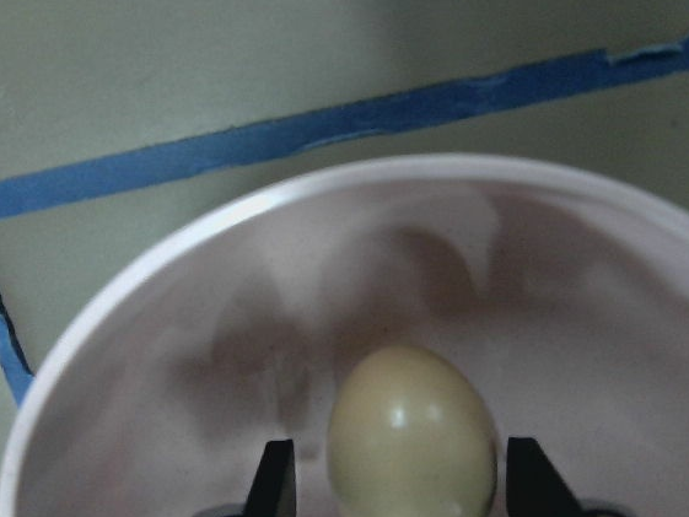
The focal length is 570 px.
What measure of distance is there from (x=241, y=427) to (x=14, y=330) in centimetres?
7.2

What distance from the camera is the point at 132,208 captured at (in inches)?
6.07

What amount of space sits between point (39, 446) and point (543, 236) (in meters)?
0.107

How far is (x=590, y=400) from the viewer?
0.483ft

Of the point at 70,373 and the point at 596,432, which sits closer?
the point at 70,373

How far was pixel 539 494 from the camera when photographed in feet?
0.410

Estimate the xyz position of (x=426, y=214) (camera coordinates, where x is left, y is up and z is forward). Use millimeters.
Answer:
(-20, 11, 137)

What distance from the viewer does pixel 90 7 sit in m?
0.141

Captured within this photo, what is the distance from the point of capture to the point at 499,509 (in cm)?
16.5

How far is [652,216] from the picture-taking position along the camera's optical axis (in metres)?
0.082

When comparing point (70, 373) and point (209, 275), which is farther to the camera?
point (209, 275)

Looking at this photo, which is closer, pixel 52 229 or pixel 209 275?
pixel 209 275

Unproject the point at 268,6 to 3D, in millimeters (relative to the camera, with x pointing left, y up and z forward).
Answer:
(19, 62, 141)

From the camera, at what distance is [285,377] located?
0.157 m

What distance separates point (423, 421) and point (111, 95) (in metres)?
0.115

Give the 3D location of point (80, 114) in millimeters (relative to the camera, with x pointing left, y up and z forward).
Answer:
(68, 37, 148)

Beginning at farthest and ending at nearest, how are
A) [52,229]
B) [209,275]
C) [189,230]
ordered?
[52,229]
[209,275]
[189,230]

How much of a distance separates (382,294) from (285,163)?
4.3 centimetres

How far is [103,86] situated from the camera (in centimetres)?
14.6

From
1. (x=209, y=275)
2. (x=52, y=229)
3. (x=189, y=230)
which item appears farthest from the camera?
(x=52, y=229)

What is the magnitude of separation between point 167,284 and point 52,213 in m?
0.070

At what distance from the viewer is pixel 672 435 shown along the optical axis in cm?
12.9
